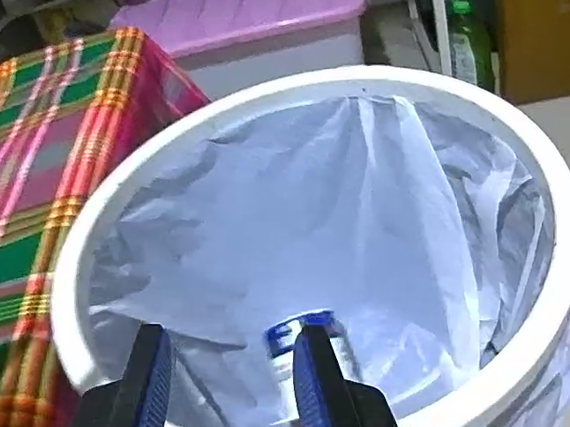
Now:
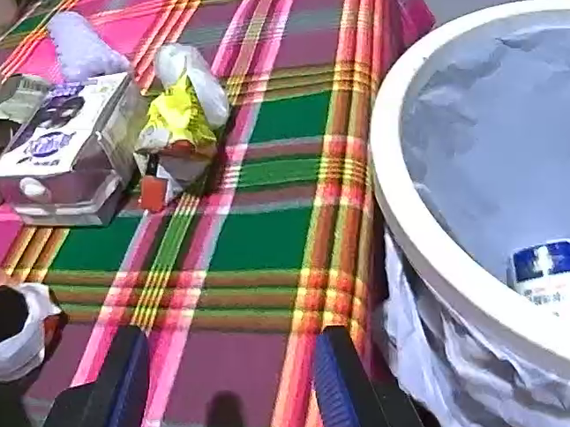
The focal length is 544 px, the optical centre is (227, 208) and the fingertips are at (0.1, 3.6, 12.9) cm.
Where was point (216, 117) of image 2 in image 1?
out of view
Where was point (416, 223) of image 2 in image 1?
[71, 350]
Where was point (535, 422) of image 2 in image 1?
out of view
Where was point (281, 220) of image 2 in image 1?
out of view
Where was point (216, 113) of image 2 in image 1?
out of view
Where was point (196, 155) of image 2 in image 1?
out of view
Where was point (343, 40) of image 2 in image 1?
[67, 173]
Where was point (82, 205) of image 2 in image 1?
out of view
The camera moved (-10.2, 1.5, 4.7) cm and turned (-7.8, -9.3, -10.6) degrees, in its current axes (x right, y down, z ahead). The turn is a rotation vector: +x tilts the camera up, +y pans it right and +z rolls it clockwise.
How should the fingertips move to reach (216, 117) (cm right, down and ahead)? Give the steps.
Match in image 1: out of view, so can't triangulate
Depth by eye ≈ 25.7 cm
Right of the camera = (x − centre x) × depth / focal length = (216 − 227) × 25.7 / 544 = -0.5 cm
Down from the camera = (y − centre y) × depth / focal length = (117 − 208) × 25.7 / 544 = -4.3 cm
From the fingertips = (right, down, depth) − fingertips = (-0.5, -4.3, 25.7) − (0.1, 3.6, 12.9) = (-0.6, -7.9, 12.8) cm
Between the fingers? no
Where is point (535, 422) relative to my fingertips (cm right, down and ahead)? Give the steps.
Match in image 1: out of view, so can't triangulate
Depth by eye ≈ 16.0 cm
Right of the camera ≈ 10.9 cm
Down from the camera ≈ 7.6 cm
From the fingertips = (right, down, depth) − fingertips = (10.9, 7.6, 16.0) − (0.1, 3.6, 12.9) = (10.8, 4.0, 3.1) cm
Between the fingers? no
